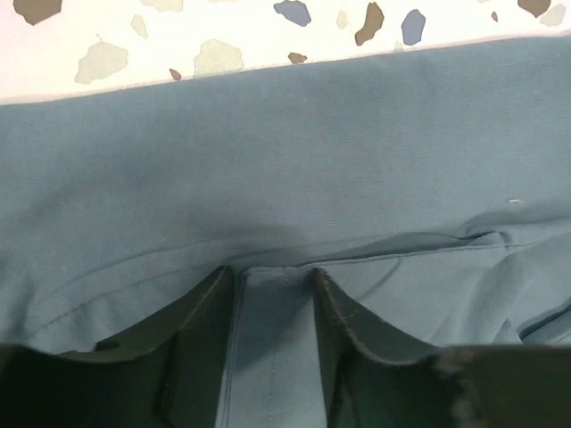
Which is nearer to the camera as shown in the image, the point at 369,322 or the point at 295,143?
the point at 369,322

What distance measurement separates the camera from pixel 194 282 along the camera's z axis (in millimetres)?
150

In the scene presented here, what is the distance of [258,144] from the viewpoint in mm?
145

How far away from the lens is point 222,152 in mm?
141

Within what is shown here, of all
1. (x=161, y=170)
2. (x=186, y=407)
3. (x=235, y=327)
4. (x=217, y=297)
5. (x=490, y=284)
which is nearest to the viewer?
(x=186, y=407)

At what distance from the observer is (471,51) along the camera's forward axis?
0.165 m

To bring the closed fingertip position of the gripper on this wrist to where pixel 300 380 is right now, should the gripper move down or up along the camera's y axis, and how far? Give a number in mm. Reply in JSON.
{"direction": "down", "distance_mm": 56}

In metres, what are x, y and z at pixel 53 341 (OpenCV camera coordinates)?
(-0.093, 0.049, 0.135)

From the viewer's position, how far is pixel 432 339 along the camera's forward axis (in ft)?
0.593

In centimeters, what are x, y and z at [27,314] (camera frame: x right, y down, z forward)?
(-10.0, 3.7, 13.0)

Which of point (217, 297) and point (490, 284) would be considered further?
point (490, 284)

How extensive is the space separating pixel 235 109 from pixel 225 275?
0.067 m

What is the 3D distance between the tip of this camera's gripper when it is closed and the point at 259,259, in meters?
0.012

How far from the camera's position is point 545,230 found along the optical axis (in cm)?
19.3

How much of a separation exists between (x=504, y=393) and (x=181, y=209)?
127 millimetres

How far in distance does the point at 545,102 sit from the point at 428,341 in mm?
141

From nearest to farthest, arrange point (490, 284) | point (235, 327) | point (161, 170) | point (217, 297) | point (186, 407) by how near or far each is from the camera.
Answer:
point (186, 407)
point (217, 297)
point (161, 170)
point (235, 327)
point (490, 284)

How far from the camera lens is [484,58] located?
0.551 ft

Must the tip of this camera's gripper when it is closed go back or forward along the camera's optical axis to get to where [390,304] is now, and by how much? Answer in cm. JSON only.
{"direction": "forward", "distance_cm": 2.9}

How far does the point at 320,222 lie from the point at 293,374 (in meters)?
0.077

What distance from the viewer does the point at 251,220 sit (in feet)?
0.486

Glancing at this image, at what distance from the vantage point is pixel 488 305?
0.610 feet

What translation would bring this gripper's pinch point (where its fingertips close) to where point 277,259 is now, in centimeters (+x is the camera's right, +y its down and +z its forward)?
(0.2, -0.5, 1.1)

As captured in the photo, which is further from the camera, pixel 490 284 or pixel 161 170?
pixel 490 284

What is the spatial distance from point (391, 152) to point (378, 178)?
14mm

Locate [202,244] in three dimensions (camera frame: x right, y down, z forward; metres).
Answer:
(-0.038, 0.012, 0.147)
